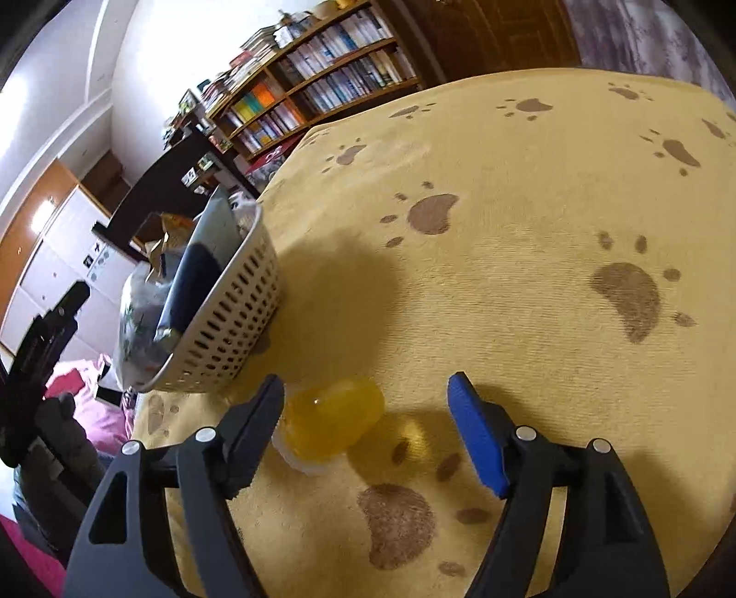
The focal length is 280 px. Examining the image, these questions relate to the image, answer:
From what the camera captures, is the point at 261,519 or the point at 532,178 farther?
the point at 532,178

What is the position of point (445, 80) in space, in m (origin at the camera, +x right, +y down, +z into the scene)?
(0.438, -1.233, 1.163)

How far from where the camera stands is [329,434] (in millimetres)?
117

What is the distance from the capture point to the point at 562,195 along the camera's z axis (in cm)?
14.3

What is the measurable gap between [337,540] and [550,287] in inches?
6.60

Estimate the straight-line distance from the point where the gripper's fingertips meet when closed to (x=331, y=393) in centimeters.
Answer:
1.8

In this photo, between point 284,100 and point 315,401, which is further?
point 284,100

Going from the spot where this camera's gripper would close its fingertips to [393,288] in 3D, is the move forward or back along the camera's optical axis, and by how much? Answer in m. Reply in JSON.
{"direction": "forward", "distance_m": 0.044}

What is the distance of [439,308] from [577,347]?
0.251 feet

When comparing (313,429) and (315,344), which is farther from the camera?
(315,344)

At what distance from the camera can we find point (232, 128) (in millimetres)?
1836

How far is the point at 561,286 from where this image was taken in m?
0.119

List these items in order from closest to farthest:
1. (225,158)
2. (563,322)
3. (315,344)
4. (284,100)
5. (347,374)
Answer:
(563,322) < (347,374) < (315,344) < (225,158) < (284,100)

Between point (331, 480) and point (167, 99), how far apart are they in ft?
11.439

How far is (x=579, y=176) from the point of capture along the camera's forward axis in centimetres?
14.1

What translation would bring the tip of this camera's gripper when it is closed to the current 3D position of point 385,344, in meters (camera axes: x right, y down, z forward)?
(0.010, -0.014, 0.026)

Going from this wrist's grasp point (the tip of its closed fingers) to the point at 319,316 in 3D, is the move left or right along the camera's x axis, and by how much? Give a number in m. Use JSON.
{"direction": "left", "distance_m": 0.032}

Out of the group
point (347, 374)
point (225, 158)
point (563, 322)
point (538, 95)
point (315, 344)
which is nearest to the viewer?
point (563, 322)

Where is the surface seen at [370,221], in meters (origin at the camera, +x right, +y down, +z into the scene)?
(0.003, -0.065, 0.221)

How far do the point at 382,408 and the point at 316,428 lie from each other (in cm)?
3.4

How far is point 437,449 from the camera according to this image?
11.2 cm

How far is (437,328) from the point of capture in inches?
5.71

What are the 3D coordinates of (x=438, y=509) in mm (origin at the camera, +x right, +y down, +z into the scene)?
(31, 90, 96)

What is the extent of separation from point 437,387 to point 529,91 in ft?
1.149

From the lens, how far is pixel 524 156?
0.579 ft

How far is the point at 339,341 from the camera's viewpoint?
0.172 m

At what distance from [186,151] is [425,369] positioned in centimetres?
82.3
